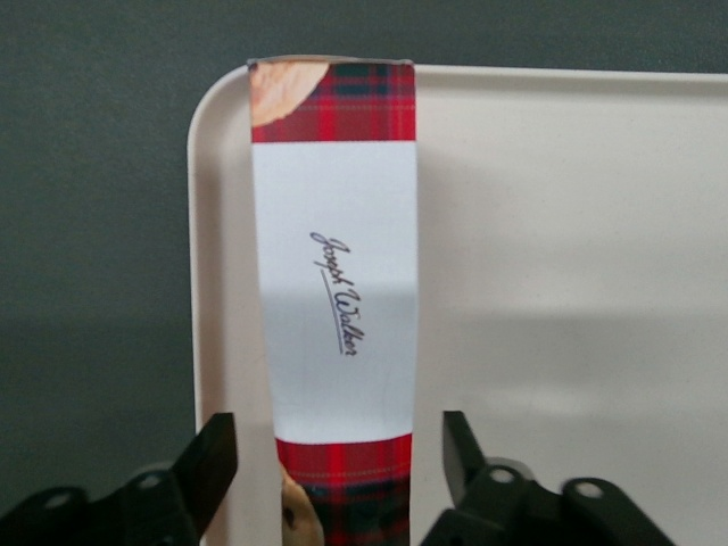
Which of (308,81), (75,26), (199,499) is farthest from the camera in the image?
(75,26)

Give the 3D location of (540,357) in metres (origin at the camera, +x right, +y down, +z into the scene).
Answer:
(0.077, 0.035, 0.194)

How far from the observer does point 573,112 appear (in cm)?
18.2

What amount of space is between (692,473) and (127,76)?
30.0 cm

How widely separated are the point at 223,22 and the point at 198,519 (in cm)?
17.7

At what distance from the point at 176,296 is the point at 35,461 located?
100mm

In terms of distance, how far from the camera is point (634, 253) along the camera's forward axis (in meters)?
0.190

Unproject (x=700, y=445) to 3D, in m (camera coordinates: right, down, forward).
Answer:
(0.152, 0.076, 0.201)

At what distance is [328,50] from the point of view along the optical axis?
0.578 ft

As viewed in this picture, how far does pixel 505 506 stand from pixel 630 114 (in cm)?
16.7

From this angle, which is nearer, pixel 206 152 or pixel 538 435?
pixel 206 152

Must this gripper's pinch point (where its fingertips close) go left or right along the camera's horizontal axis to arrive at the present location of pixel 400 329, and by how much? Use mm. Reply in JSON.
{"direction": "right", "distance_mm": 21}

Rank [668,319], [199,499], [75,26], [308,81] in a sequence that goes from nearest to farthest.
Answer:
[308,81] < [199,499] < [75,26] < [668,319]

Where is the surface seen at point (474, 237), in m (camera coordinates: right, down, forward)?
(0.046, -0.018, 0.187)

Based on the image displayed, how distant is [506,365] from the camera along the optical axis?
195mm

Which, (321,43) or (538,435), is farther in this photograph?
(538,435)

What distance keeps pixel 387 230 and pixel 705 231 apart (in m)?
0.162

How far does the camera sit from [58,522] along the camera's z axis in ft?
0.319

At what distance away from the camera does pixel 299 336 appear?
0.114 metres

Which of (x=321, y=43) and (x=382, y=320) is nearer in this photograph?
(x=382, y=320)

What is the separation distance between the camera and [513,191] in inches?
7.30

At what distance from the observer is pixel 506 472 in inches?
4.23

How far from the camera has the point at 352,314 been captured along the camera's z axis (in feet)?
0.373

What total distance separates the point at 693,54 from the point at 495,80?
0.083 m

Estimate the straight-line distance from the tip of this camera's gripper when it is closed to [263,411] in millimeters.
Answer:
45

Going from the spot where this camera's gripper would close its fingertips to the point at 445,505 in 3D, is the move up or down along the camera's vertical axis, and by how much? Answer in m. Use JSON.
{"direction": "down", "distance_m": 0.052}

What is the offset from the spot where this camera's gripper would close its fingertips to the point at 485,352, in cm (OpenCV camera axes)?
(6.4, -2.0, 3.0)
